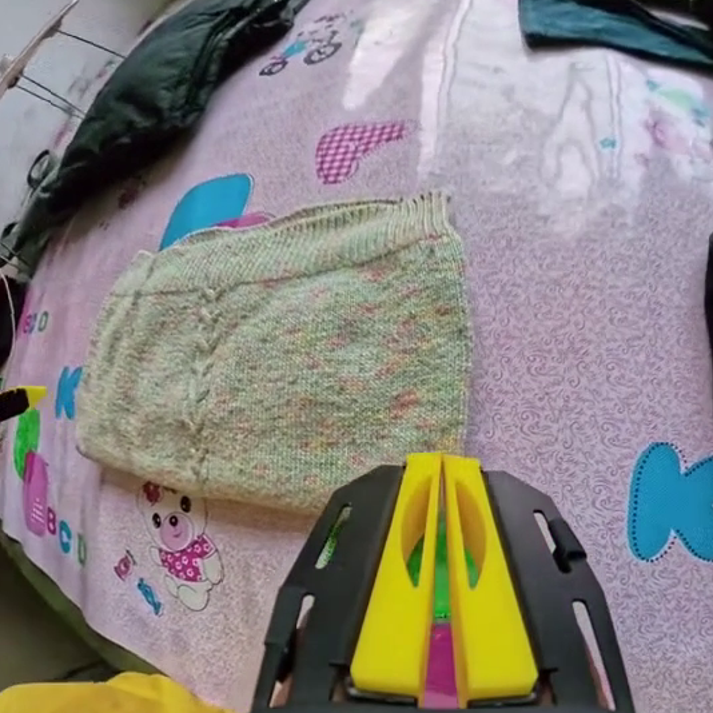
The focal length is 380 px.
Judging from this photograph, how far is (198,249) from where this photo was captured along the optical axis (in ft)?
1.177

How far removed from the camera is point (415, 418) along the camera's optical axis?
0.218 metres

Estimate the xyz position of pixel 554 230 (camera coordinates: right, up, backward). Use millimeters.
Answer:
(141, 101, -253)

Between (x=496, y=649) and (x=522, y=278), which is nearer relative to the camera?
(x=496, y=649)

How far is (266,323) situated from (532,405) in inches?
7.66

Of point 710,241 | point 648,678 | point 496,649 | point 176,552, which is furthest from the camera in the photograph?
point 176,552

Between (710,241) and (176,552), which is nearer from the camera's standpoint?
(710,241)

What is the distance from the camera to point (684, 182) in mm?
226

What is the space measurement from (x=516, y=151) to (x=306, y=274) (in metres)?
0.204

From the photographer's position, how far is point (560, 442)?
0.208m

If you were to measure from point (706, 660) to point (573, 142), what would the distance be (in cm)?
42.3

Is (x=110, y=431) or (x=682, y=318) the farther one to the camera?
(x=110, y=431)

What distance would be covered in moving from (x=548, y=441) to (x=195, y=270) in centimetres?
32.4

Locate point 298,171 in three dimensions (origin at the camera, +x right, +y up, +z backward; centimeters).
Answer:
(-6.4, 19.2, -38.0)

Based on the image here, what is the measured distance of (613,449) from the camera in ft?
0.633

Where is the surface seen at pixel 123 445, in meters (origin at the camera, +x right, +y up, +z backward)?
(-0.228, -0.071, -0.327)

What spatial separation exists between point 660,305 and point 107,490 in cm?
55.0

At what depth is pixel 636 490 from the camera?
0.180 m

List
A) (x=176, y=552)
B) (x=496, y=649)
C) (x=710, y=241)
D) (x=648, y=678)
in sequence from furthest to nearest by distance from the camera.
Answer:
1. (x=176, y=552)
2. (x=710, y=241)
3. (x=648, y=678)
4. (x=496, y=649)

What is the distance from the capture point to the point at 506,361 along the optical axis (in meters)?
0.238

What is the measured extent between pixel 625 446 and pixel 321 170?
0.362 metres

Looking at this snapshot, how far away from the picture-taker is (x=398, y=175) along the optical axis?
325 mm

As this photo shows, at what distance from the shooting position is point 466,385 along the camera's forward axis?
213mm
